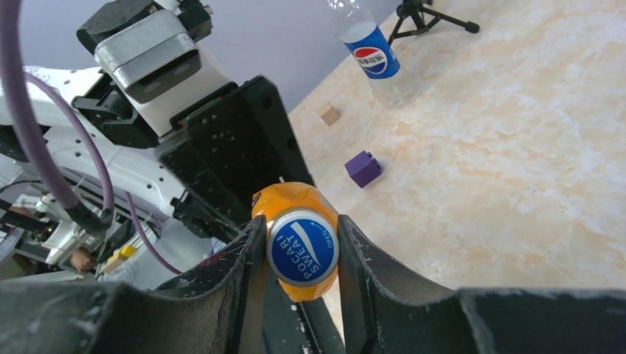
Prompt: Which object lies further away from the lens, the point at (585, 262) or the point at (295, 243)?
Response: the point at (585, 262)

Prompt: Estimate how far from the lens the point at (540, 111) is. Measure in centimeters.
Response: about 37.2 centimetres

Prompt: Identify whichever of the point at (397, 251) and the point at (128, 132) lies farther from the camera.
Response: the point at (397, 251)

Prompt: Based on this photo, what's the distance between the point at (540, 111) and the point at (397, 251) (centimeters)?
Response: about 23.6 centimetres

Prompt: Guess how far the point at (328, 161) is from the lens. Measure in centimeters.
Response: about 57.0 centimetres

